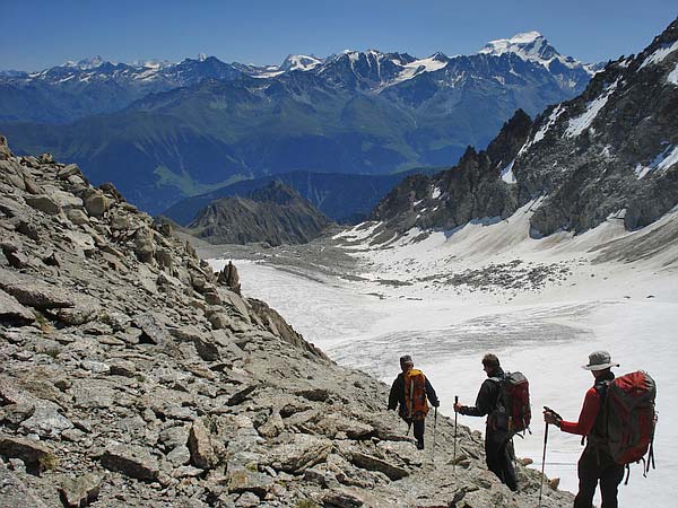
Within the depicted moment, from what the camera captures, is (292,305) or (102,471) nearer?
(102,471)

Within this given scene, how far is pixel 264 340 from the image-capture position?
53.6 feet

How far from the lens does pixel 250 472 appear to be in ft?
22.5

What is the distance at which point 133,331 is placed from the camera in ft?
37.2

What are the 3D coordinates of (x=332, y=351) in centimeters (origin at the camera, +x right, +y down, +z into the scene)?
(-40, 634, 3738)

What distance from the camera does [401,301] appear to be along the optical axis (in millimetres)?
68312

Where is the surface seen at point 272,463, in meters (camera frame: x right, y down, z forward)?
(-0.82, 2.59, 7.11)

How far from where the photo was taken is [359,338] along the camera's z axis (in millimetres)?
45906

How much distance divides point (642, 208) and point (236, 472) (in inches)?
3277

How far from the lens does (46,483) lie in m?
5.82

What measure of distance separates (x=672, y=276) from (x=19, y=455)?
60.0 m

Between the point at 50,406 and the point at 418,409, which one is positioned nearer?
the point at 50,406

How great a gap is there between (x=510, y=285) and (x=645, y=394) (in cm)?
6689

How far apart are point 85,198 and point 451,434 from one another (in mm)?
13671

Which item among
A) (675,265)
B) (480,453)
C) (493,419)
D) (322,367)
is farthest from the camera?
(675,265)

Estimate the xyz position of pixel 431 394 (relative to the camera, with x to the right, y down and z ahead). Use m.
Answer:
(1.65, 2.53, 10.34)

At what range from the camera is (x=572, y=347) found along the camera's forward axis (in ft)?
106

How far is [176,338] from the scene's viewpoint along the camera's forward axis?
39.4ft

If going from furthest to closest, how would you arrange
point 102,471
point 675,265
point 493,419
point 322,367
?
point 675,265 > point 322,367 > point 493,419 > point 102,471

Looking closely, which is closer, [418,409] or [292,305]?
[418,409]

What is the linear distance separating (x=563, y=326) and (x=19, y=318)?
35.7m

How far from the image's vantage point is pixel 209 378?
1010 centimetres

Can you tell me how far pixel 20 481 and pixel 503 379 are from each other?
657 cm
